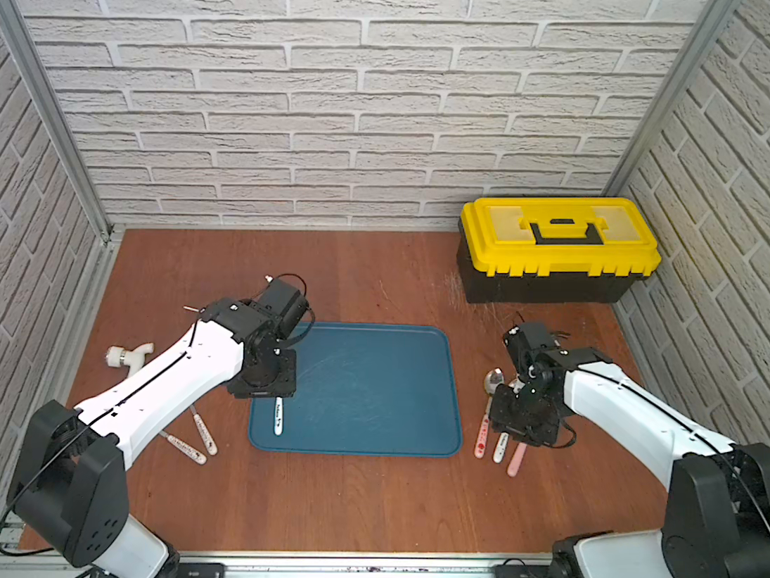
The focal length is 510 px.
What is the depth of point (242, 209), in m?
1.231
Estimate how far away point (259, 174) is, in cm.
115.2
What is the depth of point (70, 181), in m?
1.115
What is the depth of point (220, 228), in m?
1.258
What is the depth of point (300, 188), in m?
1.177
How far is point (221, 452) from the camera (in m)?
0.890
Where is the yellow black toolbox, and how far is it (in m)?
(514, 249), 0.972 m
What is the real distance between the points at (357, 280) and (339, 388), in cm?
27.6
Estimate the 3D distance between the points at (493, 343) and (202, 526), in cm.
64.1
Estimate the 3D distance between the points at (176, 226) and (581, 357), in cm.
96.3
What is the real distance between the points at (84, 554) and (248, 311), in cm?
29.4
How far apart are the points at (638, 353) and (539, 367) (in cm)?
57.9
